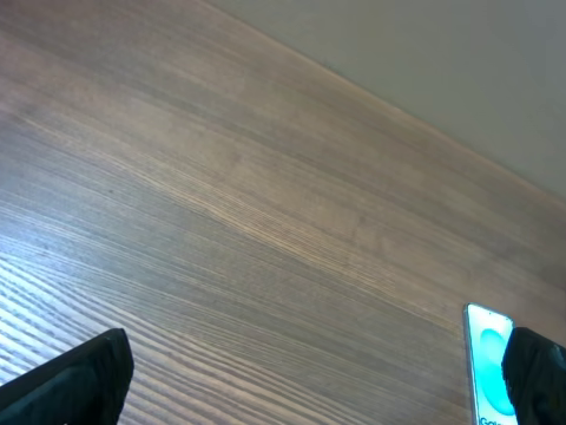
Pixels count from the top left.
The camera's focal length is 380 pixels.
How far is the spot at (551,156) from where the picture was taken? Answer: 63.2 cm
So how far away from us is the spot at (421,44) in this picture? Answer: 57.4 cm
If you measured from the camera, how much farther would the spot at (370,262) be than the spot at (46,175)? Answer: 6.6 cm
